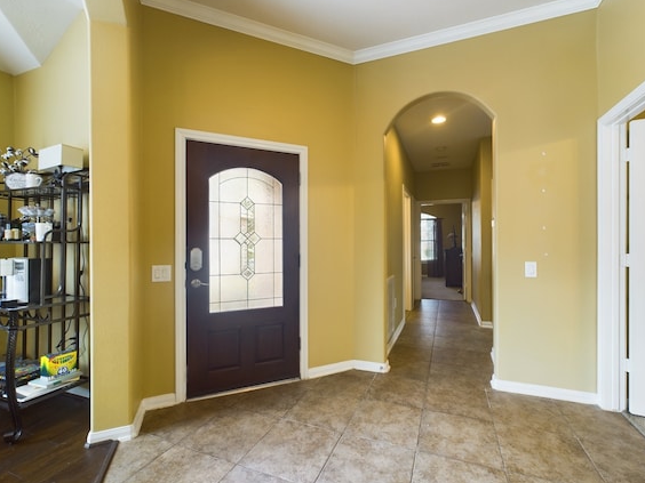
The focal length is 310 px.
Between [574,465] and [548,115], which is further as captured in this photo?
[548,115]

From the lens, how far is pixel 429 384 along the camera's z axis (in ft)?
8.88

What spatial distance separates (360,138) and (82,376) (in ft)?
9.88

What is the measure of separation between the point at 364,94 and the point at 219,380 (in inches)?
114

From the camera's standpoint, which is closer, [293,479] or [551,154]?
[293,479]

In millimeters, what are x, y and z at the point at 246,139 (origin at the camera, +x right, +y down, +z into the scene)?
(-631, -861, 2599)

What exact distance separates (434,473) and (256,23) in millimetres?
3447

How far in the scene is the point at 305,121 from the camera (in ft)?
9.27

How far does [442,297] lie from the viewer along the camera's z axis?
6.98 m

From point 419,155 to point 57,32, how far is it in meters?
4.94

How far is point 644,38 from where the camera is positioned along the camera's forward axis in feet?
5.45

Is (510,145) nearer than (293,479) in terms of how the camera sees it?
No

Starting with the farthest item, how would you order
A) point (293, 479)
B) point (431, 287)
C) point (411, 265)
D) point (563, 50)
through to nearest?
point (431, 287), point (411, 265), point (563, 50), point (293, 479)

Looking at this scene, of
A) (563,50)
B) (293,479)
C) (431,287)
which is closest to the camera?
(293,479)

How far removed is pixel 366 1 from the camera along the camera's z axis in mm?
2300

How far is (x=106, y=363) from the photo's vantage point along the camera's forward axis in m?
1.99

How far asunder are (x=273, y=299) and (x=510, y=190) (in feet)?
7.29

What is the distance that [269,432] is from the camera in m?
2.07

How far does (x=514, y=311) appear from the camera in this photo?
2.47m

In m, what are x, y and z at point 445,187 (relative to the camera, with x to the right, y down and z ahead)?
(2.67, -1.17, 6.46)

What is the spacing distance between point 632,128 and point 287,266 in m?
2.80

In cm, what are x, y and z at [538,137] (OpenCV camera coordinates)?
(175, -84, 238)

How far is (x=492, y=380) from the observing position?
8.58 feet
